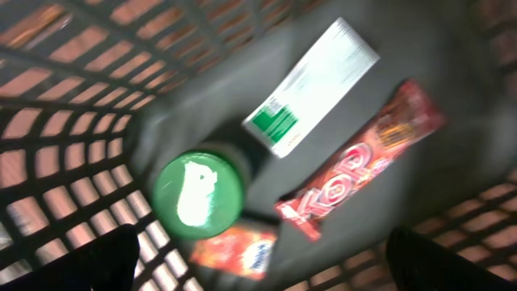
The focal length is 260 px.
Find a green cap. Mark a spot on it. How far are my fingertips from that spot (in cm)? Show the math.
Where the fingertips would meet: at (257, 238), depth: about 9.5 cm
Green cap: at (198, 195), depth: about 18.4 cm
Ahead = object depth - fingertip depth = 18.4 - 9.5 = 8.9 cm
Right of the fingertips: about -4.3 cm
Down from the fingertips: about 0.1 cm
Distance = sqrt(ahead^2 + right^2 + down^2) = sqrt(8.9^2 + (-4.3)^2 + 0.1^2) = 9.9 cm
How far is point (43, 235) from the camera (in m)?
0.167
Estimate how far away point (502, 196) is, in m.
0.235
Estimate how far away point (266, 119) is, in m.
0.240
